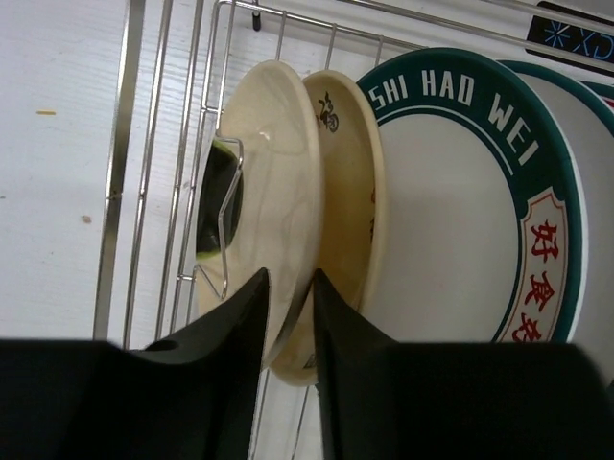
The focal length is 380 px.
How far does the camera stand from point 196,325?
0.290 ft

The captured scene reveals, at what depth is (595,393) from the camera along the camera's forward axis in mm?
31

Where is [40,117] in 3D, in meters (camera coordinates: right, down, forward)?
(-0.175, -0.078, 0.244)

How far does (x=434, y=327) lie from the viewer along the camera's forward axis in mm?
162

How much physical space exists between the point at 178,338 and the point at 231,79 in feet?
0.695

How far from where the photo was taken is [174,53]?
0.797 feet

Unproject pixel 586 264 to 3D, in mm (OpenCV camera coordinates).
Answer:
(79, 8, 105)

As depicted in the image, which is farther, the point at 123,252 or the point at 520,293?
the point at 123,252

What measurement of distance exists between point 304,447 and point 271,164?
254 mm

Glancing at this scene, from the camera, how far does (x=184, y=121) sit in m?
0.236

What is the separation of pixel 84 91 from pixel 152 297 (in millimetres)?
147

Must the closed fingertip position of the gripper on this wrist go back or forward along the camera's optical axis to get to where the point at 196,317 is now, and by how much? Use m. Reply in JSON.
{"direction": "back", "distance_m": 0.057}

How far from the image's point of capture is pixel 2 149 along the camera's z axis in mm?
246

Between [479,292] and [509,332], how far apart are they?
0.019 meters

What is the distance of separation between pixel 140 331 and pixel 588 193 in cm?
28.2

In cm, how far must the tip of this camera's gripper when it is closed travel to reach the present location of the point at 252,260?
3.8

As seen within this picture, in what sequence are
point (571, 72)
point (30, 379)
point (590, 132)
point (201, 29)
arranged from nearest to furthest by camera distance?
1. point (30, 379)
2. point (590, 132)
3. point (201, 29)
4. point (571, 72)

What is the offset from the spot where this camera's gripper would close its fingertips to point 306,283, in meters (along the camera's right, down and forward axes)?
(0.006, 0.001, -0.009)

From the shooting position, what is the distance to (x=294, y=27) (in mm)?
245

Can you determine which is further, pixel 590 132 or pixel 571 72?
pixel 571 72

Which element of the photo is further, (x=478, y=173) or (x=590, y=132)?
(x=478, y=173)

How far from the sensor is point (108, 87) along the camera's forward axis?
0.800 ft

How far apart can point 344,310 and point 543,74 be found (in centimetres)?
11.8

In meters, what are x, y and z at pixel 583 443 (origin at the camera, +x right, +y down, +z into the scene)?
(0.021, 0.016, 0.029)

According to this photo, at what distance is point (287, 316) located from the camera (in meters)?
0.146

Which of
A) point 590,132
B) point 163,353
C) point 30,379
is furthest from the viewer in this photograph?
point 590,132

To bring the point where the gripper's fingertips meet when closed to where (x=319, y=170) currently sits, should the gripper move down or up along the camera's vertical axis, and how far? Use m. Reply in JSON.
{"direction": "up", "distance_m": 0.040}
